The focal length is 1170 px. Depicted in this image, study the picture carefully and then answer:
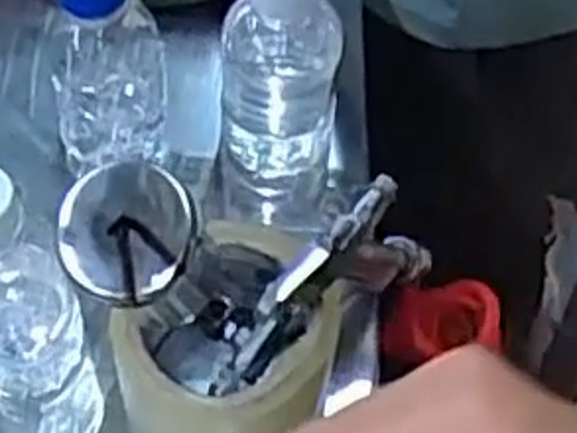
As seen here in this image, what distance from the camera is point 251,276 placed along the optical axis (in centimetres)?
55.7

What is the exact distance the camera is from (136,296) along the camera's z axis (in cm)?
43.2

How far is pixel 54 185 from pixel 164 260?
0.704 feet

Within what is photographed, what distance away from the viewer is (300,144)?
25.01 inches

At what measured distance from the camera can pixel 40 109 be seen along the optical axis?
0.65 meters

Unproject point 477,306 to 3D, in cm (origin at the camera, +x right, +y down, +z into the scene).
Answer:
(10.8, 5.2, 68.3)

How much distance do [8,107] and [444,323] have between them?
0.915ft

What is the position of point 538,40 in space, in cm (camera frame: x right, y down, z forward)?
(15.0, -10.6, 73.1)

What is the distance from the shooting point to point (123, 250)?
437 mm

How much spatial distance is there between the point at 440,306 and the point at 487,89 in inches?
5.97

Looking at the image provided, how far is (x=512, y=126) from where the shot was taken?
2.531 feet

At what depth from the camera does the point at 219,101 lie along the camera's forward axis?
0.61 metres

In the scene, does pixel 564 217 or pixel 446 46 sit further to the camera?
pixel 446 46

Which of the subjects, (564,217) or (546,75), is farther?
(546,75)

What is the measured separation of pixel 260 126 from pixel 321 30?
2.27 inches

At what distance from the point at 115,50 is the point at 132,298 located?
226 mm

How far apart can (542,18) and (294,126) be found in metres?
0.19

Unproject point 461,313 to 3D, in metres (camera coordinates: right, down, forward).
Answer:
(0.100, 0.057, 0.687)

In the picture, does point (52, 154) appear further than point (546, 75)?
No

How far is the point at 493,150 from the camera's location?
0.78 meters

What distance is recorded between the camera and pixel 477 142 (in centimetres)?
77.5
